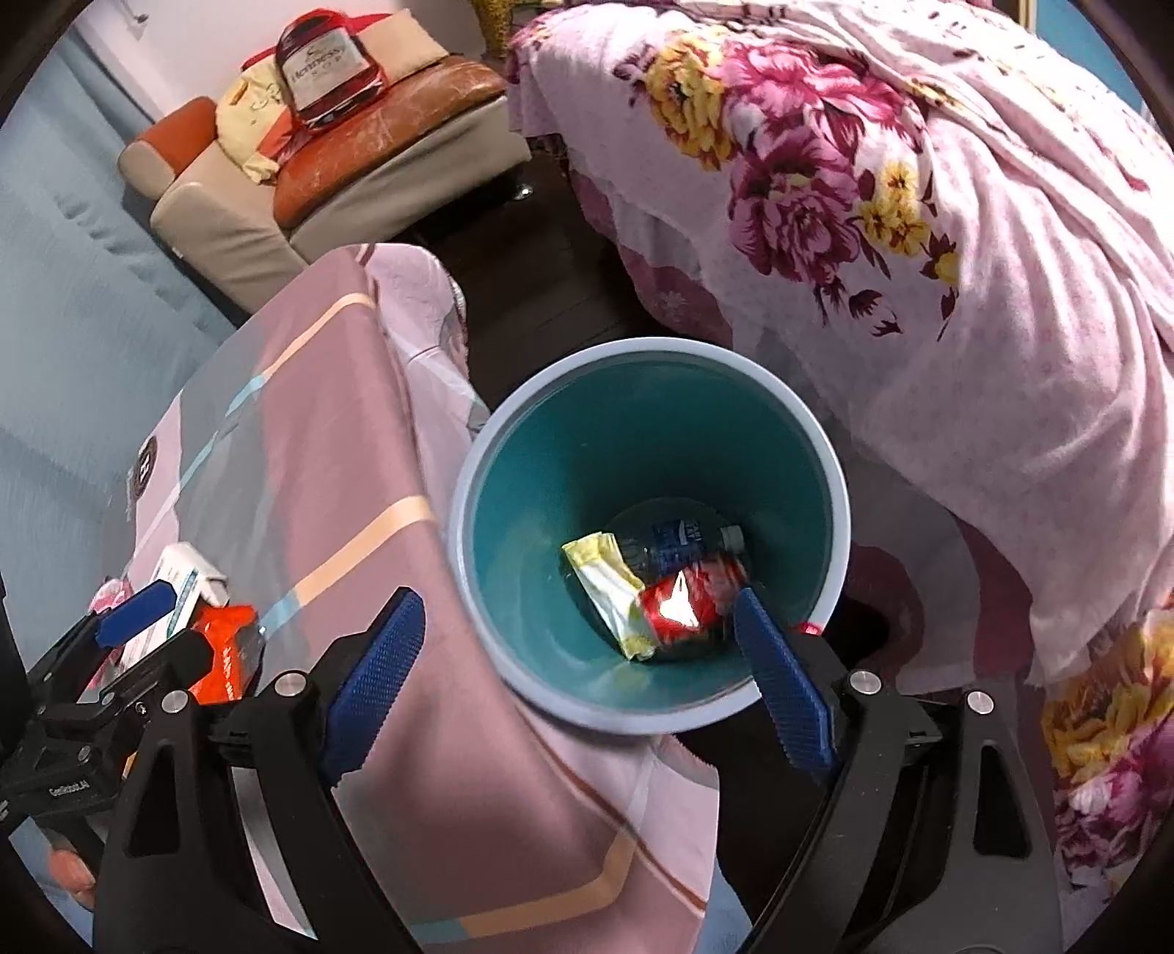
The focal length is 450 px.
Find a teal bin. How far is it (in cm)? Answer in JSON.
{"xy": [514, 528], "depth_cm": 33.4}
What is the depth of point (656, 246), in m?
0.464
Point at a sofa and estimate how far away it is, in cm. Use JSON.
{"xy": [329, 183], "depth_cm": 77.8}
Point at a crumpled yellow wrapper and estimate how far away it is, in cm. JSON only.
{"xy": [609, 587], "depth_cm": 40.2}
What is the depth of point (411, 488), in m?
0.235
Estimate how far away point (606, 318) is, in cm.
90.9
